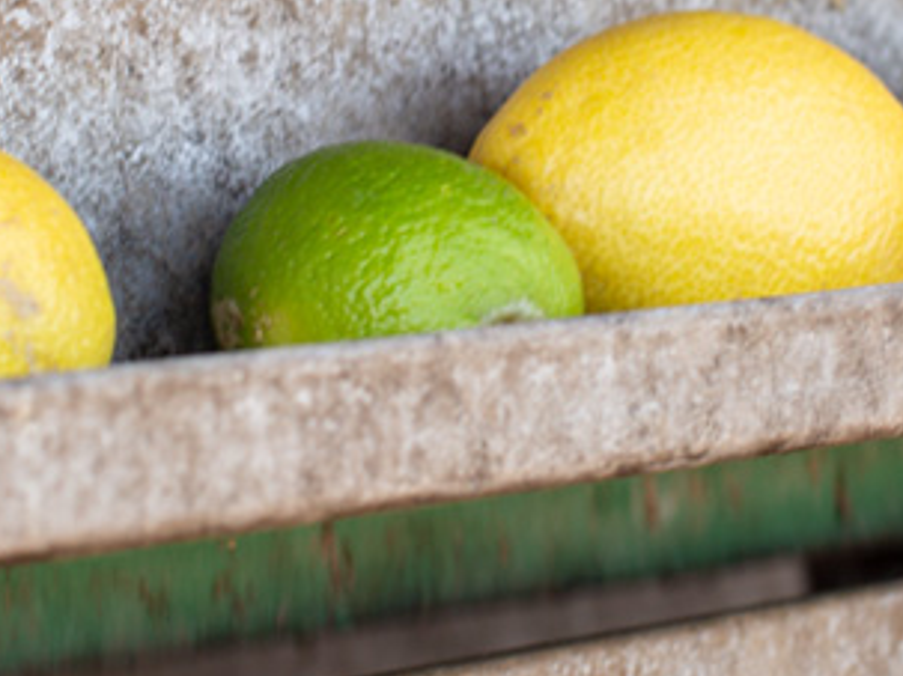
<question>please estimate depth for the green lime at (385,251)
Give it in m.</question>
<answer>Roughly 0.499 meters.</answer>
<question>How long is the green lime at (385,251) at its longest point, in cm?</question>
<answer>I'd guess 5.7 centimeters.</answer>
